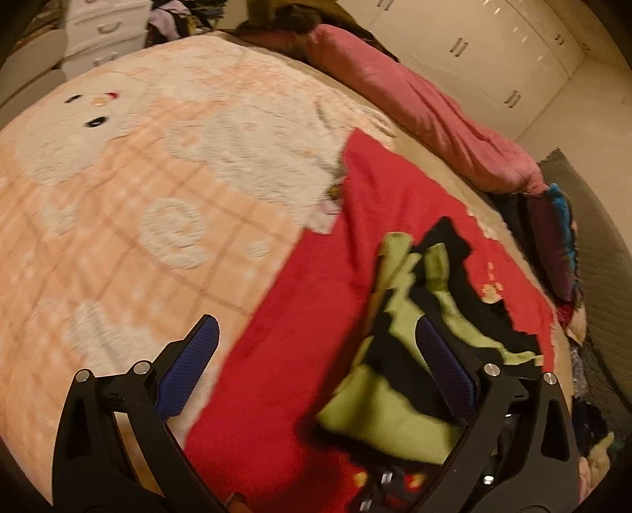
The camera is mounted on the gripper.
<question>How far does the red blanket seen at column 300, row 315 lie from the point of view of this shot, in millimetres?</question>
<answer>It's about 183 mm away.</answer>
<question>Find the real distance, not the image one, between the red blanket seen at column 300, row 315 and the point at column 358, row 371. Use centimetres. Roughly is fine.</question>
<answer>Around 7 cm, point to point.</answer>
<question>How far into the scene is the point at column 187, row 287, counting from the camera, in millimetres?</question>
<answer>Roughly 164 mm.</answer>
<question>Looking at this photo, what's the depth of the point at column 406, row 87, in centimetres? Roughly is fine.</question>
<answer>About 57 cm from the camera.</answer>
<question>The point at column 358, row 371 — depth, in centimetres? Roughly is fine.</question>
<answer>I'd say 12 cm.</answer>
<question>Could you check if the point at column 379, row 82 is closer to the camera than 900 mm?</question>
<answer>Yes.</answer>
